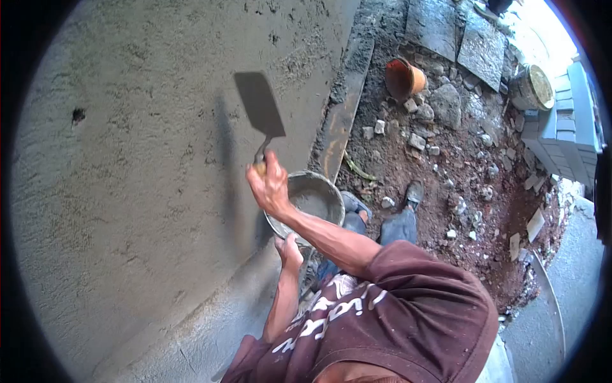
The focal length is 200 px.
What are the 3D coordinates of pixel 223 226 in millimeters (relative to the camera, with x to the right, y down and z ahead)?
(-223, 82, 465)

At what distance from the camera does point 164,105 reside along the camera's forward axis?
0.198 meters

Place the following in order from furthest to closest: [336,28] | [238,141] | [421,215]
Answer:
[421,215]
[336,28]
[238,141]

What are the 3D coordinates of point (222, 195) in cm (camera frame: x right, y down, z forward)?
(-20.6, 0.2, 42.4)

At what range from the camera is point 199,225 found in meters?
0.373

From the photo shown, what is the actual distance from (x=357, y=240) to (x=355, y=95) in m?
1.017

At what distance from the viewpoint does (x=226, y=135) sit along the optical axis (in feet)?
1.198

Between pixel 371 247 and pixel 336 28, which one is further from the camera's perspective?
pixel 336 28

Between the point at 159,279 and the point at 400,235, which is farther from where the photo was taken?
the point at 400,235

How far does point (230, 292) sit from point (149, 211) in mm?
592

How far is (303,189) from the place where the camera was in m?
0.748

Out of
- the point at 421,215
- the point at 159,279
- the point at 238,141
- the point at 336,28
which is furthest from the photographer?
the point at 421,215

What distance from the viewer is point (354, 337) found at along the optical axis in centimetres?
17.5

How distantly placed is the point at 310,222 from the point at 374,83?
1124 millimetres

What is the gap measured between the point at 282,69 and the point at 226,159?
286 mm

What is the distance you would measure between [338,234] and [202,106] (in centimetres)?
34.3

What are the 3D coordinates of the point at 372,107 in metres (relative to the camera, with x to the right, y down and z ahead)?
(0.395, -0.560, 1.134)

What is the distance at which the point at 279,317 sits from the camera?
40.7 cm

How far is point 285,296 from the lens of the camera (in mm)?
450

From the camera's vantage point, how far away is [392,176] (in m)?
1.219

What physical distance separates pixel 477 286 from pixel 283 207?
0.340 meters

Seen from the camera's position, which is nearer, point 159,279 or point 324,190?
point 159,279

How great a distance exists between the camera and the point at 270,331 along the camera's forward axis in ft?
1.222
